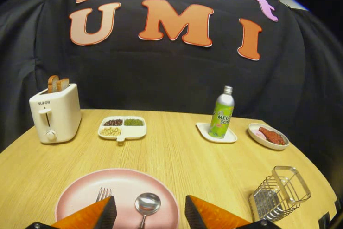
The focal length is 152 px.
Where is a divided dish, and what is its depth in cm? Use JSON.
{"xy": [122, 128], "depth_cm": 49.0}
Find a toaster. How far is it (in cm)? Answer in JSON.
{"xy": [56, 115], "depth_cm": 36.4}
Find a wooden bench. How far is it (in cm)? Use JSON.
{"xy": [174, 149], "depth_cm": 42.5}
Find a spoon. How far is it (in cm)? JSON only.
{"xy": [141, 224], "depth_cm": 20.6}
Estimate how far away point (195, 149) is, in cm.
42.7
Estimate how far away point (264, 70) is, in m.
0.613
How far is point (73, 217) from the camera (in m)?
0.093
